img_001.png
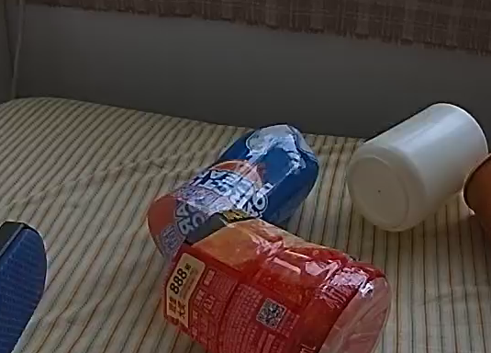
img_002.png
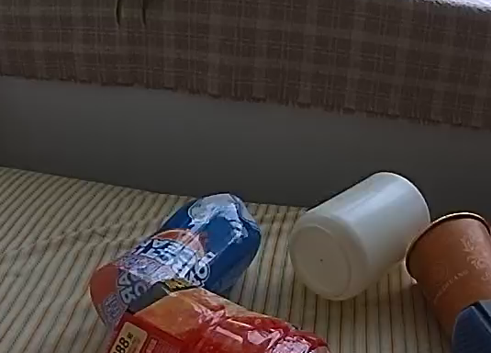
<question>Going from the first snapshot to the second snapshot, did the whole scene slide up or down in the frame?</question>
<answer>Down.</answer>
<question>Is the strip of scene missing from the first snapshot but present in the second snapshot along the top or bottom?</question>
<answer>Top.</answer>
